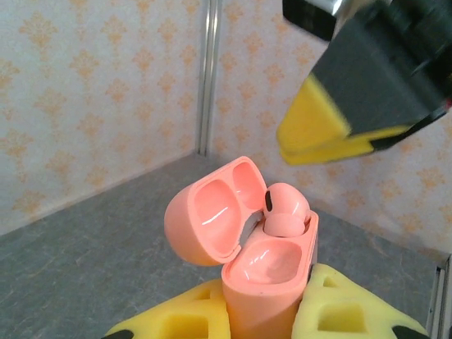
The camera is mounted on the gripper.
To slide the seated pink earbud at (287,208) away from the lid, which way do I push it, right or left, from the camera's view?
right

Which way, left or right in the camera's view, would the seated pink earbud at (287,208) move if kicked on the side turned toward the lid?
right

